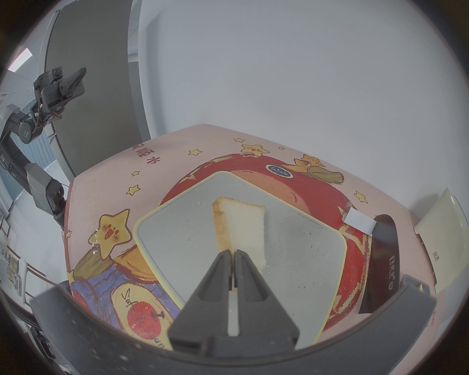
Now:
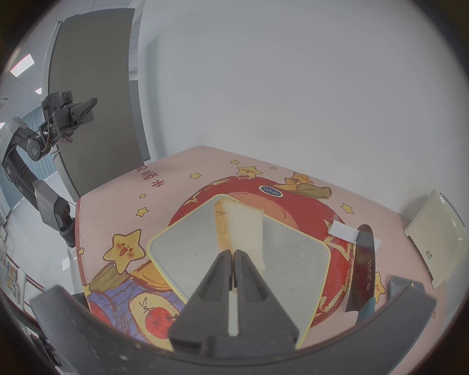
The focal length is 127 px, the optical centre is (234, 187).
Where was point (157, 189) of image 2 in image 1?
[152, 166]
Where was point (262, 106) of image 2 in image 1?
[271, 80]
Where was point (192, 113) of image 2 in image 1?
[195, 90]
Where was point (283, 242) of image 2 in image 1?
[294, 228]
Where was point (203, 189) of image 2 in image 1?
[203, 166]
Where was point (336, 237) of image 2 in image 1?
[351, 227]
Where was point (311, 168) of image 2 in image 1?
[322, 151]
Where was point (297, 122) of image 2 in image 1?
[309, 99]
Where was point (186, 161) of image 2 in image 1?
[185, 138]
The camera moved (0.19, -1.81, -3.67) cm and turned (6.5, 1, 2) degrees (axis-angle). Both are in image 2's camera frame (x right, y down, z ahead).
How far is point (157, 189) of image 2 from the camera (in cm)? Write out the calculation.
In image 1: (152, 166)
Lens distortion: too large to triangulate
Depth by eye ≈ 30.0 cm
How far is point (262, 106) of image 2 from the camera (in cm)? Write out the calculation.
In image 1: (271, 80)
Lens distortion: too large to triangulate
Depth by eye ≈ 38.6 cm
